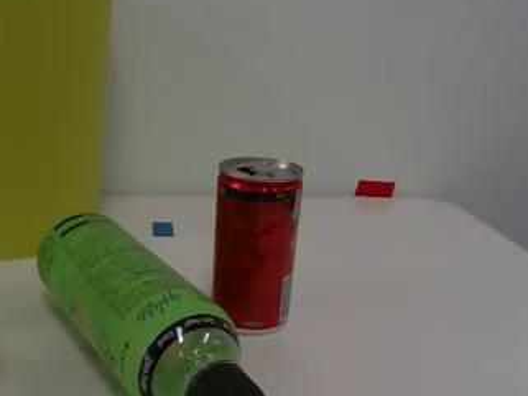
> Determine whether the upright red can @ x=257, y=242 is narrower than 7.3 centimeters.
yes
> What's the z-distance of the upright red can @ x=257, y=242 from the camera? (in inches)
approx. 15.2 inches
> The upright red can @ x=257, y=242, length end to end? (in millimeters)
approx. 112 millimeters
